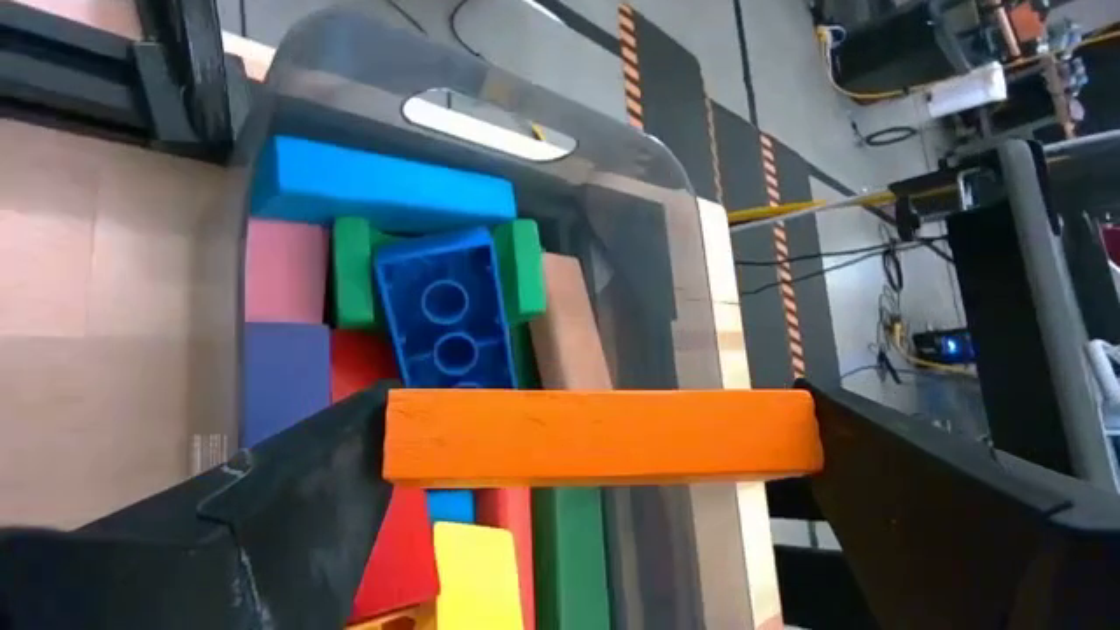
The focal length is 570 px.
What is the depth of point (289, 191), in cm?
13.7
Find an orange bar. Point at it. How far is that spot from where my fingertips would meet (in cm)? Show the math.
Where the fingertips would meet: pixel (612, 408), depth ≈ 10.9 cm
Orange bar: pixel (601, 436), depth ≈ 9.0 cm
Forward = object depth − fingertip depth = 9.0 − 10.9 = -1.9 cm
Right of the fingertips ≈ -0.4 cm
Down from the fingertips ≈ 0.1 cm
Distance = √(forward² + right² + down²) = √((-1.9)² + (-0.4)² + 0.1²) = 1.9 cm
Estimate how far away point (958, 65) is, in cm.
332.0
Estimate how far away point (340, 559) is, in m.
0.08
